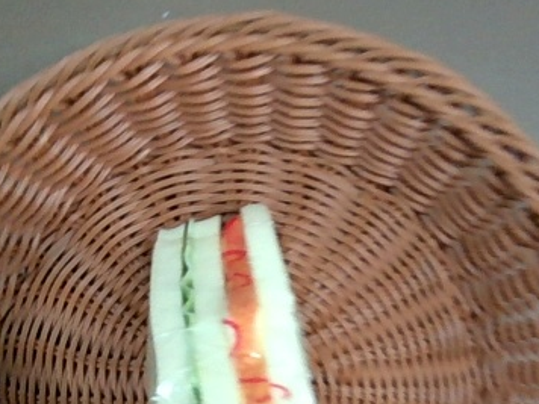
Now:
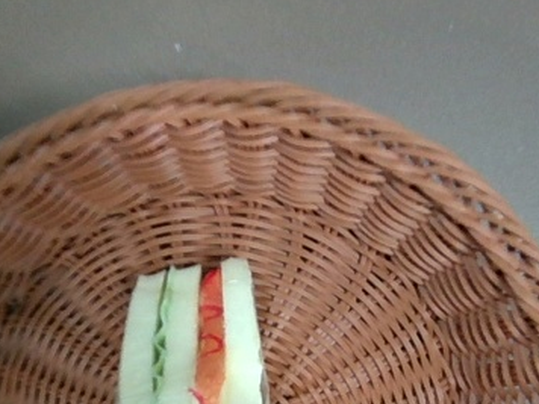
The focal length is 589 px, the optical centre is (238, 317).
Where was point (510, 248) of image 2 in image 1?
[506, 148]
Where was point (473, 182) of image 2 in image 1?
[460, 87]
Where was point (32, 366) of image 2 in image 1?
[47, 333]
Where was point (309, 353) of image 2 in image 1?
[322, 287]
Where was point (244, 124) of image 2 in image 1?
[238, 55]
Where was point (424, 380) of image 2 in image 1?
[438, 307]
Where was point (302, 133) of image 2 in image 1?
[294, 58]
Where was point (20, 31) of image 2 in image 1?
[14, 12]
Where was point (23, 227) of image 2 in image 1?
[31, 185]
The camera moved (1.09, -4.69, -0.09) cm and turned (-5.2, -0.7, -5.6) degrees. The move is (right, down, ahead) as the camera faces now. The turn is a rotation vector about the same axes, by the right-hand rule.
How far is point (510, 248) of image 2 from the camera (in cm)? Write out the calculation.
Match in image 1: (506, 148)
Lens distortion: small
Corrected for the turn = (506, 148) rotated by (5.2, 0.7, 5.6) degrees = (541, 116)
Parallax in y = 116 - 248 = -132 px
Pixels from centre = 116 - 317 = -201 px
Depth = (focal length · move down - pixels from centre · move ahead) / parallax = (589 · (-4.69) - (-201) · (-0.09)) / (-132) = (-2762.41 - 18.09) / (-132) = -2780.5 / (-132) = 21.1 cm
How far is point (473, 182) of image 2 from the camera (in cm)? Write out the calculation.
Match in image 1: (460, 87)
Lens distortion: small
Corrected for the turn = (460, 87) rotated by (5.2, 0.7, 5.6) degrees = (502, 46)
Parallax in y = 46 - 182 = -136 px
Pixels from centre = 46 - 317 = -271 px
Depth = (focal length · move down - pixels from centre · move ahead) / parallax = (589 · (-4.69) - (-271) · (-0.09)) / (-136) = (-2762.41 - 24.39) / (-136) = -2786.8 / (-136) = 20.5 cm
